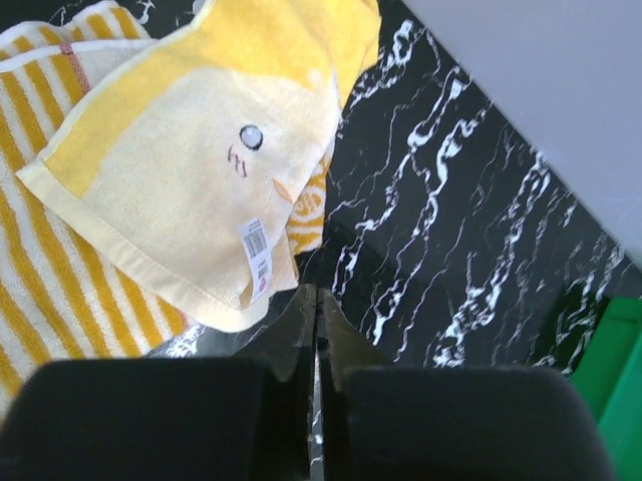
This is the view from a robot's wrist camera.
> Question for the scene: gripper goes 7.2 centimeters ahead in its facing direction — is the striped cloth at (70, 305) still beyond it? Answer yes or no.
no
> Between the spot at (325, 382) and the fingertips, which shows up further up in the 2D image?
the fingertips
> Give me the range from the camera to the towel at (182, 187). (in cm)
24.6
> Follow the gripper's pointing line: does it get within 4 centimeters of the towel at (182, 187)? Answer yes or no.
no
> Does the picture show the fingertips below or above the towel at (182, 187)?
below
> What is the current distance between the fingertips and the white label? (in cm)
12.5
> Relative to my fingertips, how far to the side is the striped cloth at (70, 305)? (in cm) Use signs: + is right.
-14.8
